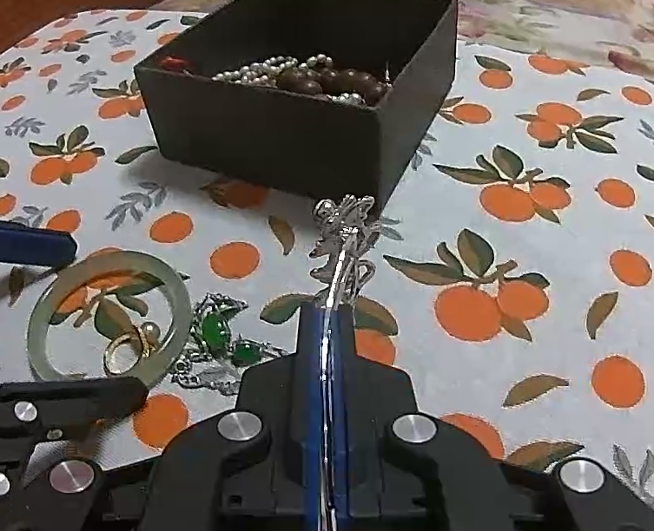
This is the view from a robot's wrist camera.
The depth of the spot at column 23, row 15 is 86 cm.
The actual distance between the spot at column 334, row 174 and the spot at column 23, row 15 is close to 99 cm.
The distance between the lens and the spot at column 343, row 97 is 29 cm.
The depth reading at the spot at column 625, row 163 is 25 cm.
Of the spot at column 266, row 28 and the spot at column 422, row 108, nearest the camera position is the spot at column 422, row 108.
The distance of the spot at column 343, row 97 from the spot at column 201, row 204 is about 10 cm.
